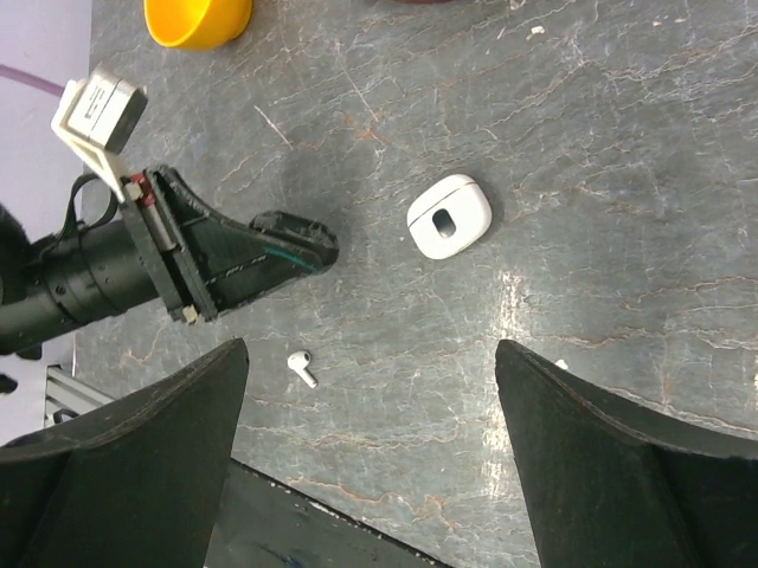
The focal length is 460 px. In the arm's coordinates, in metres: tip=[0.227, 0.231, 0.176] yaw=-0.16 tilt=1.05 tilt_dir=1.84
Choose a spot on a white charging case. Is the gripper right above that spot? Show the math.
White charging case: pixel (451, 213)
Spot straight below the gripper: (529, 327)
Gap right in the picture ≈ -0.038 m
Gap up in the picture ≈ 0.070 m
Picture right, in the arm's axes = (cos(yaw), sin(yaw)) = (cos(-0.16), sin(-0.16)) = (0.987, -0.159)
Picture up, in the arm's axes = (-sin(yaw), cos(yaw)) = (0.159, 0.987)
Move = gap right × picture right + gap up × picture up = -0.038 × (0.987, -0.159) + 0.070 × (0.159, 0.987) = (-0.026, 0.075) m
Goal = tip + move = (0.227, 0.231) + (-0.026, 0.075) = (0.201, 0.306) m
Distance to move = √((-0.026)² + 0.075²) = 0.079 m
Lined up (within 0.02 m)? 0.079 ≥ 0.02, so no
